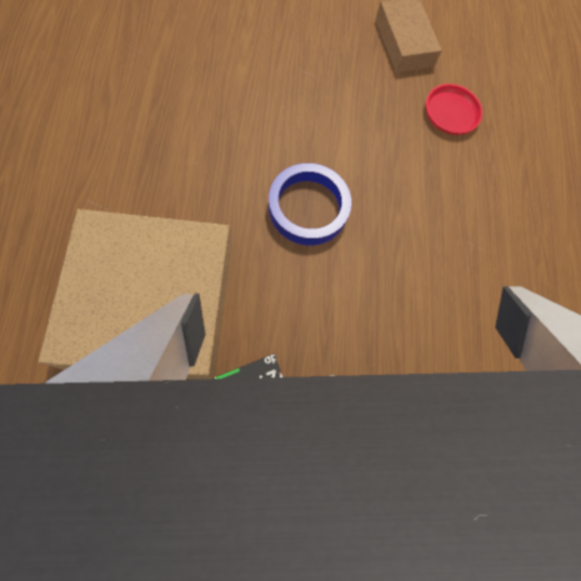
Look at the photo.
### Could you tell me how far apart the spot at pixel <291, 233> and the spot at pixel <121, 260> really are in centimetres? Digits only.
18

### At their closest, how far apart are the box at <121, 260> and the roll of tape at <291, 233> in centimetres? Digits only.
5

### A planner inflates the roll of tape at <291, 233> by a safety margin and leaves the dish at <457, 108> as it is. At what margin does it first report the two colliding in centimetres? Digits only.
16

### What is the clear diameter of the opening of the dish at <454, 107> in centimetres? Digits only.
7

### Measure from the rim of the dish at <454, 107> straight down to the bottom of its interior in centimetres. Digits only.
1

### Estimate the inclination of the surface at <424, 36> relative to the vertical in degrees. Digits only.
90

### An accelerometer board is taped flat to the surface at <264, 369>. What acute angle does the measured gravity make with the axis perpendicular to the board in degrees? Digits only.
0

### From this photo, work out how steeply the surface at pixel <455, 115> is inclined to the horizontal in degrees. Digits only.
0

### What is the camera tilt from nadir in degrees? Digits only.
17

